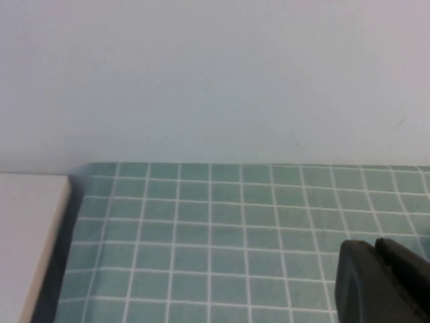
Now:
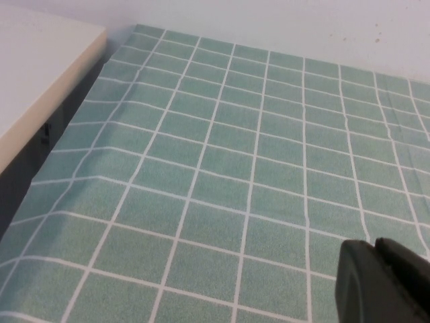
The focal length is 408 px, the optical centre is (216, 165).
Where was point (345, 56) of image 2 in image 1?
[274, 157]
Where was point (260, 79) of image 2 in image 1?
[205, 203]
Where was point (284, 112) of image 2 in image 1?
[228, 241]
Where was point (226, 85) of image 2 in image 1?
[178, 221]
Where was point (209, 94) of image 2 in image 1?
[165, 238]
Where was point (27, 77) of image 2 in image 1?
[13, 265]
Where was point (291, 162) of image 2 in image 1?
[237, 303]
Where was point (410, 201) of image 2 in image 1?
[330, 320]
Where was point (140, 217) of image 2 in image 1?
out of view
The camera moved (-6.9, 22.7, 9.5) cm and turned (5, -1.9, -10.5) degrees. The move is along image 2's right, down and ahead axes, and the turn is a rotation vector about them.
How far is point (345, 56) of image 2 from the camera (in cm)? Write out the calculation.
Same point in image 1: (274, 157)
Lens distortion: small
Corrected for the turn = (274, 157) rotated by (-5, 1.9, 10.5) degrees = (285, 205)
Shift in y = 205 - 56 = 149 px
Pixels from centre = 205 - 165 = 40 px
Depth = (focal length * move down - pixels from centre * move ahead) / shift = (408 * 22.7 - 40 * 9.5) / 149 = (9261.6 - 380) / 149 = 8881.6 / 149 = 59.6 cm
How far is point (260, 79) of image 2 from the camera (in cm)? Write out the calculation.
Same point in image 1: (205, 203)
Lens distortion: small
Corrected for the turn = (205, 203) rotated by (-5, 1.9, 10.5) degrees = (208, 238)
Shift in y = 238 - 79 = 159 px
Pixels from centre = 238 - 165 = 73 px
Depth = (focal length * move down - pixels from centre * move ahead) / shift = (408 * 22.7 - 73 * 9.5) / 159 = (9261.6 - 693.5) / 159 = 8568.1 / 159 = 53.9 cm
